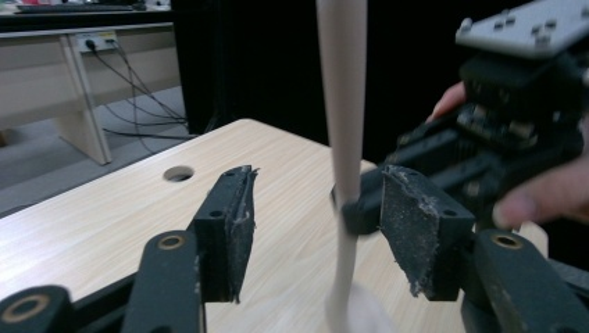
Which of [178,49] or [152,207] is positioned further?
[178,49]

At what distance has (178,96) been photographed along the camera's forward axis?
82.83 inches

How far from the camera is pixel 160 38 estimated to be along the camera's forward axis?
4.824 feet

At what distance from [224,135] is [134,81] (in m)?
1.089

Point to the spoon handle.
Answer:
(343, 104)

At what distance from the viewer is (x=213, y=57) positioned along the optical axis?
125.8cm

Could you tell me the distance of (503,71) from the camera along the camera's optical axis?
0.521 ft

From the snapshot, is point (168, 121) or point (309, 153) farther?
point (168, 121)

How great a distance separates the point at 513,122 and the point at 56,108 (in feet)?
5.070

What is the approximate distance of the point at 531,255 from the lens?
61mm

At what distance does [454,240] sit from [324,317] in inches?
10.02

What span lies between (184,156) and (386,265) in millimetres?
381

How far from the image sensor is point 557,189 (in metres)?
0.140

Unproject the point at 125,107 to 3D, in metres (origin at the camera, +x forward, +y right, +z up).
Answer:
(1.955, -1.094, 0.382)

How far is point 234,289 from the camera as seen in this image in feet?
0.253

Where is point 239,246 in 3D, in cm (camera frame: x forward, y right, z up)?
(8.1, -1.4, -2.2)

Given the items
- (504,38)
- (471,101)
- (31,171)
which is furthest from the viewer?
(31,171)

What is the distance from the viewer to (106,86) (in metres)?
1.352
